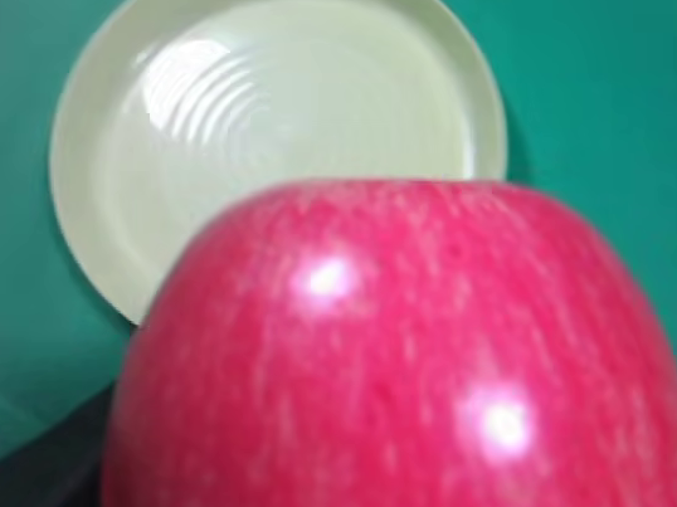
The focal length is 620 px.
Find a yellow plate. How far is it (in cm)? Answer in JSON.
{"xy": [278, 102], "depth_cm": 27.3}
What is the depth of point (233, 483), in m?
0.059
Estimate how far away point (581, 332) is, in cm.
6.7
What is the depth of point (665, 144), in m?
0.268
